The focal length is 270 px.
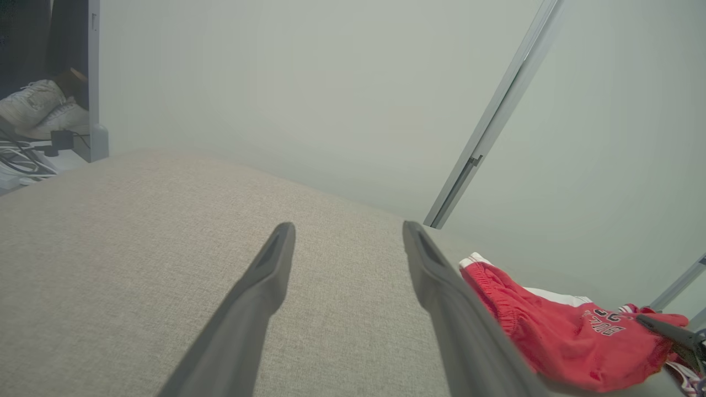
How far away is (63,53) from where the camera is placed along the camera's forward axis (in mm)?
962

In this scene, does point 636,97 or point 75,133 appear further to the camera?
point 75,133

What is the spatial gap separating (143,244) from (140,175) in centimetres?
16.1

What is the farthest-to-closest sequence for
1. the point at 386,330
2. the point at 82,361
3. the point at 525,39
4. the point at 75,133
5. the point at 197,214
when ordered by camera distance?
the point at 75,133 > the point at 525,39 > the point at 197,214 > the point at 386,330 > the point at 82,361

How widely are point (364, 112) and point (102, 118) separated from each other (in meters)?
0.714

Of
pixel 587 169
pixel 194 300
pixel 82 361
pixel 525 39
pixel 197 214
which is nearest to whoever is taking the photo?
pixel 82 361

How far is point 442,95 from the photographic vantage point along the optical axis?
69.8 cm

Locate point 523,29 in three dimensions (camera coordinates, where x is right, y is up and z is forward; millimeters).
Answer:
(416, 436, 630)

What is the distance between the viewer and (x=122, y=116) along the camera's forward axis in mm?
715

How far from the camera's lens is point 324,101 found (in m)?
0.702

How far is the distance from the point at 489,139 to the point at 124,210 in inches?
32.18

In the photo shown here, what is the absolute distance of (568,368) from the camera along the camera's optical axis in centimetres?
26.8

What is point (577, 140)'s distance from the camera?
743 millimetres

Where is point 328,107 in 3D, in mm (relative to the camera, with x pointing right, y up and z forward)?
(-57, 269, 709)

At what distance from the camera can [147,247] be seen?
0.831ft

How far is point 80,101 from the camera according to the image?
106.2cm

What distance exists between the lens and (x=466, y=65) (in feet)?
2.186

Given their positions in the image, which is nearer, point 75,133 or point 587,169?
point 587,169

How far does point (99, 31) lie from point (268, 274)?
2.992ft

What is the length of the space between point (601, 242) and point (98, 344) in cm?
123.8

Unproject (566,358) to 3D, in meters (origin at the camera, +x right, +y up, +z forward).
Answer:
(0.225, -0.154, 0.270)

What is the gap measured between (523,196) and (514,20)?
0.480m

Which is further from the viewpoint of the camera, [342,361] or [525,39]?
[525,39]
